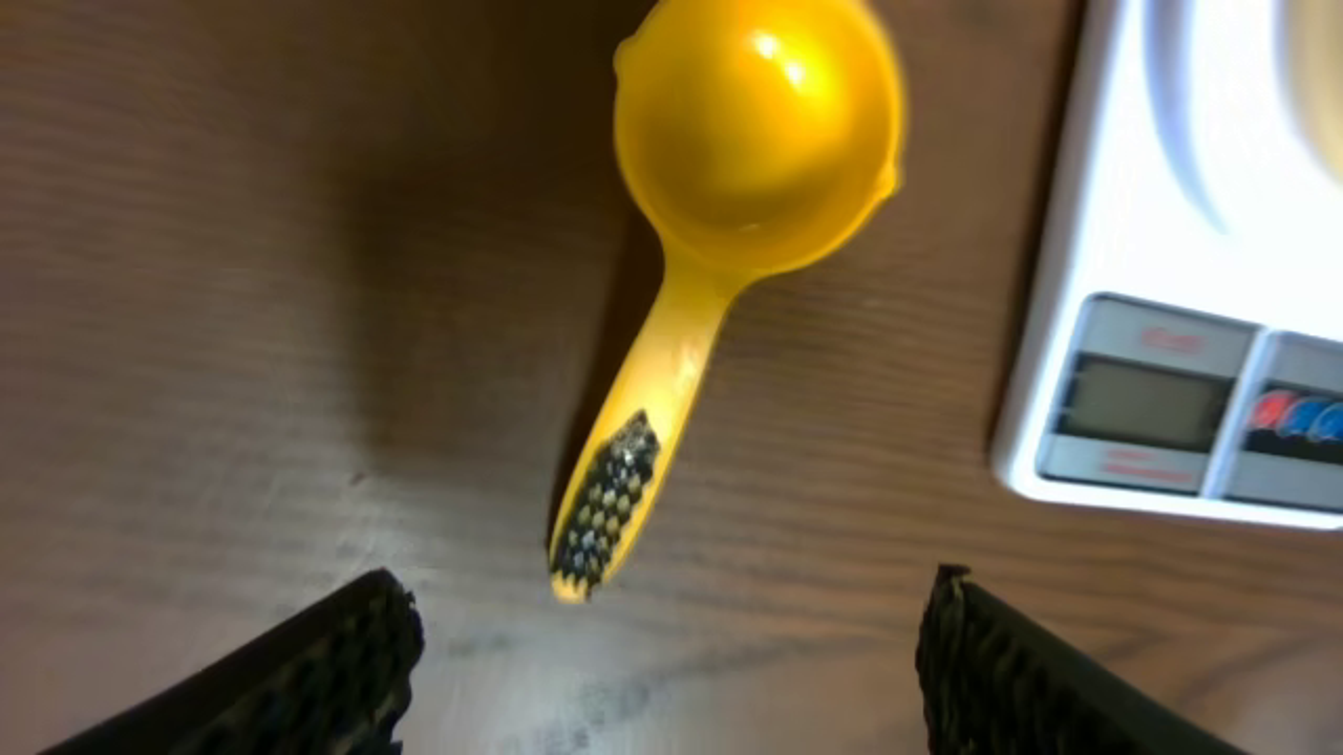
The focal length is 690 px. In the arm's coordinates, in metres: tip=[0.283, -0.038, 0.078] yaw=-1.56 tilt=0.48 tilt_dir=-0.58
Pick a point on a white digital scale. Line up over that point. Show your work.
White digital scale: pixel (1171, 412)
Where the gripper would land: (588, 501)
Gap right in the picture ≈ 0.175 m
Gap up in the picture ≈ 0.018 m
Picture right, in the arm's axes = (cos(yaw), sin(yaw)) = (cos(-1.56), sin(-1.56)) = (0.011, -1.000)
Picture up, in the arm's axes = (-sin(yaw), cos(yaw)) = (1.000, 0.011)
Move = gap right · picture right + gap up · picture up = 0.175 · (0.011, -1.000) + 0.018 · (1.000, 0.011) = (0.020, -0.175) m
New position = tip + move = (0.283, -0.038) + (0.020, -0.175) = (0.303, -0.213) m
Distance to move = √(0.020² + (-0.175)²) = 0.176 m
Lined up before the move (within 0.02 m)? 0.176 ≥ 0.02, so no
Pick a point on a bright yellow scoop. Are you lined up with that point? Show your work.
Bright yellow scoop: pixel (758, 95)
Where the gripper would land: (588, 501)
Gap right in the picture ≈ 0.043 m
Gap up in the picture ≈ 0.101 m
Picture right, in the arm's axes = (cos(yaw), sin(yaw)) = (cos(-1.56), sin(-1.56)) = (0.011, -1.000)
Picture up, in the arm's axes = (-sin(yaw), cos(yaw)) = (1.000, 0.011)
Move = gap right · picture right + gap up · picture up = 0.043 · (0.011, -1.000) + 0.101 · (1.000, 0.011) = (0.101, -0.042) m
New position = tip + move = (0.283, -0.038) + (0.101, -0.042) = (0.384, -0.080) m
Distance to move = √(0.101² + (-0.042)²) = 0.109 m
Lined up (within 0.02 m)? 0.109 ≥ 0.02, so no
